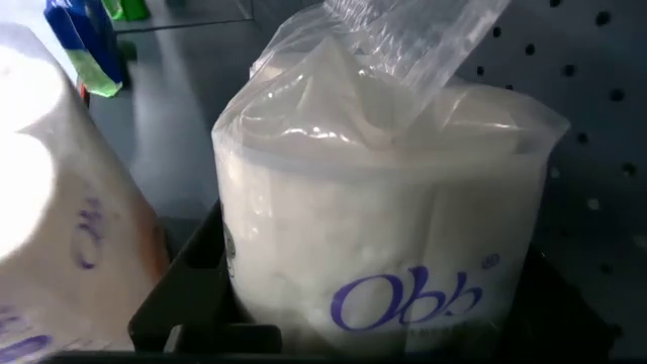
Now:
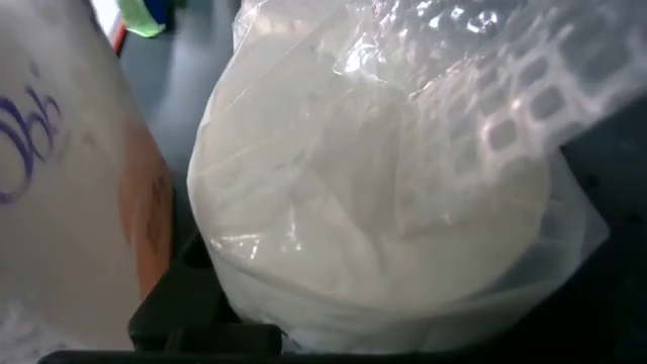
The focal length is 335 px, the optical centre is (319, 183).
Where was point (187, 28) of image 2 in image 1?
[144, 83]
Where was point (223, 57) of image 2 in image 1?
[184, 103]
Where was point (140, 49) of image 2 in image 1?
[105, 108]
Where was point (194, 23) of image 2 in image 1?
[149, 76]
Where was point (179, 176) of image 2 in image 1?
[167, 220]
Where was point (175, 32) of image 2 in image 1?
[133, 88]
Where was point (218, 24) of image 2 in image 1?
[171, 72]
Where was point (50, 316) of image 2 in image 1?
[118, 333]
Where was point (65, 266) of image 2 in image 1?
[122, 299]
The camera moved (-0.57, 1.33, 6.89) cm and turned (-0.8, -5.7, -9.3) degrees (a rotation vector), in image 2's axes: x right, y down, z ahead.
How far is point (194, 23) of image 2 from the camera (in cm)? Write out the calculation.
Same point in image 1: (149, 76)
Lens distortion: small
Without the rotation = (149, 76) rotated by (0.8, 5.7, 9.3) degrees = (207, 53)
Parallax in y = 53 - 23 = 30 px
Pixels from centre = 53 - 183 = -130 px
Depth = (focal length · move down - pixels from centre · move ahead) / parallax = (335 · 1.33 - (-130) · 6.89) / 30 = (445.55 - (-895.7)) / 30 = 1341.25 / 30 = 44.7 cm
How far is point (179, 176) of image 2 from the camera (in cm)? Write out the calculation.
Same point in image 1: (167, 220)
Lens distortion: small
Without the rotation = (167, 220) rotated by (0.8, 5.7, 9.3) degrees = (202, 193)
Parallax in x = 202 - 179 = 23 px
Pixels from centre = 202 - 319 = -117 px
Depth = (focal length · move right - pixels from centre · move ahead) / parallax = (335 · (-0.57) - (-117) · 6.89) / 23 = (-190.95 - (-806.13)) / 23 = 615.18 / 23 = 26.7 cm
